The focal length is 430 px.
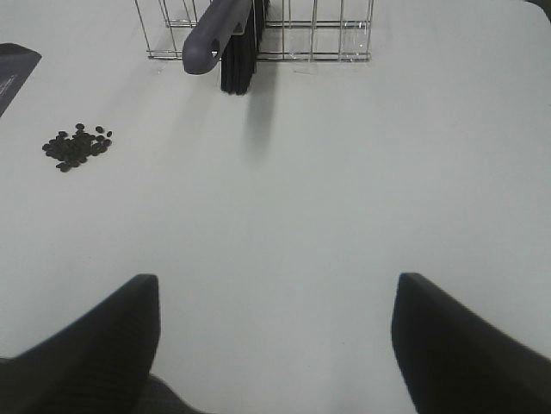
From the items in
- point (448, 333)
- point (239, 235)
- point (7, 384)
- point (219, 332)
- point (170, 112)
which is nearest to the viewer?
point (7, 384)

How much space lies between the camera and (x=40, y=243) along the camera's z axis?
40.9 cm

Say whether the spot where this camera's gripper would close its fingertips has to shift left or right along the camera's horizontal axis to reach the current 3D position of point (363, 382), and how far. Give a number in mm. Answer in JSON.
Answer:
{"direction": "right", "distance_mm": 65}

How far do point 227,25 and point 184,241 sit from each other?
0.663 ft

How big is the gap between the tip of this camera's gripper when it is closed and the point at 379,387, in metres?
0.240

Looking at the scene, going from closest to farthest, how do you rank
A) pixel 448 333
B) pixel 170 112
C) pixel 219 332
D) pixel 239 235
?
pixel 448 333
pixel 219 332
pixel 239 235
pixel 170 112

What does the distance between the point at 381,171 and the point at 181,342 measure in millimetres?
254

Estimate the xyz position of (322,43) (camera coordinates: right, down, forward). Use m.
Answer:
(0.064, -0.203, 0.591)

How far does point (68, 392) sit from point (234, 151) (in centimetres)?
41.1

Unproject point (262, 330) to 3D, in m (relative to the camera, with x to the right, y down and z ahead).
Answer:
(-0.011, 0.111, 0.348)

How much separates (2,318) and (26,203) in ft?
0.403

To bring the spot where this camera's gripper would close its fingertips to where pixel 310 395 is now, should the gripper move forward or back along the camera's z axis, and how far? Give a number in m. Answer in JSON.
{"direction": "forward", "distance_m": 0.197}

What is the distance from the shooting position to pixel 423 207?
0.415 metres

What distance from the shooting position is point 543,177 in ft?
1.417

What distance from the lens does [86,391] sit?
2.96 inches

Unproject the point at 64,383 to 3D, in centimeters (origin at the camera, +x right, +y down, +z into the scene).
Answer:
(-3.3, 3.0, 6.8)

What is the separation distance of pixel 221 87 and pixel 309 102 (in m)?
0.111

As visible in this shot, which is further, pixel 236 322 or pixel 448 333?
pixel 236 322

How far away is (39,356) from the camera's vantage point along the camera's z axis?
0.076m

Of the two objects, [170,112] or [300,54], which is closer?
[170,112]

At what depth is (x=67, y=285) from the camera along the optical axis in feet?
1.249

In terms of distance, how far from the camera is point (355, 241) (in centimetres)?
39.4

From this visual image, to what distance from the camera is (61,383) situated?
0.067m

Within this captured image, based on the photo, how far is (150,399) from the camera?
32.1cm

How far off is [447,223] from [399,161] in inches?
3.34

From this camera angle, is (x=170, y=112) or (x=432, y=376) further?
(x=170, y=112)

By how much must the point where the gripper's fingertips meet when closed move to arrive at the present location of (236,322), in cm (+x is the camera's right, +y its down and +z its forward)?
(-3.2, 7.5, 23.3)
